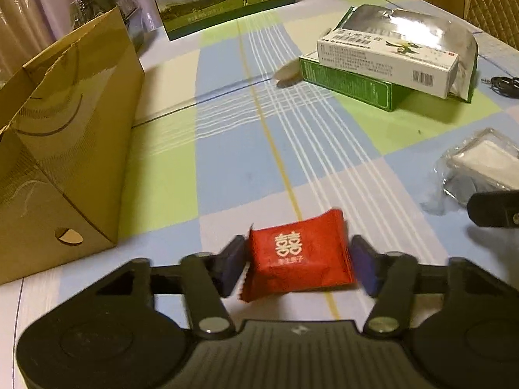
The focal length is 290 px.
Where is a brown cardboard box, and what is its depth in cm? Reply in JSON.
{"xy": [64, 114], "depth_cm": 16.0}
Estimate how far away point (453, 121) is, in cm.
22.9
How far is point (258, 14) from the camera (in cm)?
50.5
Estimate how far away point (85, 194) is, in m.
0.169
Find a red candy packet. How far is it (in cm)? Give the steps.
Pixel: (305, 254)
Edge pixels: (286, 225), (297, 290)
Apparent size = √((297 − 286)² + (290 − 225)²) = 66 px
Real size ≈ 3.5 cm
Depth = focal length × real size ÷ apparent size = 290 × 3.5 ÷ 66 = 15.4 cm
